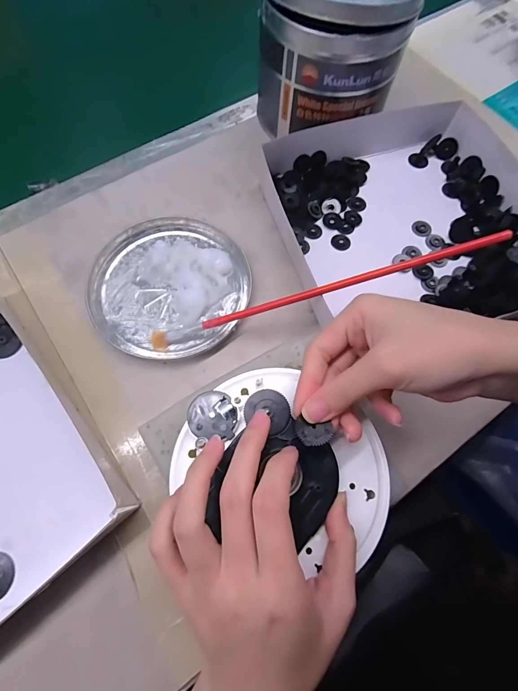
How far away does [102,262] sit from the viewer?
29.1 centimetres

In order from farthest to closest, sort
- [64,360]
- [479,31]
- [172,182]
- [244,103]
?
[479,31] → [244,103] → [172,182] → [64,360]

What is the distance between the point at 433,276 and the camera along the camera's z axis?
299 millimetres

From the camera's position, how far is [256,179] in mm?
336

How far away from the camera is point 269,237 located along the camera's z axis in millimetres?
310

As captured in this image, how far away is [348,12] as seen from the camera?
9.60 inches

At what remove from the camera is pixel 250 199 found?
328mm

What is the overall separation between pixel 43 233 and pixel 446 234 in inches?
14.12

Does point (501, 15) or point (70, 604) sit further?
point (501, 15)

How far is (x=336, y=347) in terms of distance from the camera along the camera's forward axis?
0.642 feet

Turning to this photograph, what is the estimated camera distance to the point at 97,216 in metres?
0.311

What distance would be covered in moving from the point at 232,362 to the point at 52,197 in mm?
231

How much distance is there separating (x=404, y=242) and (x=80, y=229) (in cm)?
28.9

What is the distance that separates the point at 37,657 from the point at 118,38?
861mm

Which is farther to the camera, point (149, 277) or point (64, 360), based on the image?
point (149, 277)

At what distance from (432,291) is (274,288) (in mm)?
133

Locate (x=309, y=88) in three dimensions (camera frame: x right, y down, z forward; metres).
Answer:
(0.043, -0.216, 0.292)

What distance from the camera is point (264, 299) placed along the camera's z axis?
0.285m

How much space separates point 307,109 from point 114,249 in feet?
0.688

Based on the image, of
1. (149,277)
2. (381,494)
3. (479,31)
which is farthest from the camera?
(479,31)

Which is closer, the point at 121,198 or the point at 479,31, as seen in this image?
the point at 121,198

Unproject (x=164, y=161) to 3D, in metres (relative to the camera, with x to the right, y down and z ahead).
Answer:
(-0.092, -0.180, 0.340)

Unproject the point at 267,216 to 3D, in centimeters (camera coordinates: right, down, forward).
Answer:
(0.8, -11.8, 32.0)
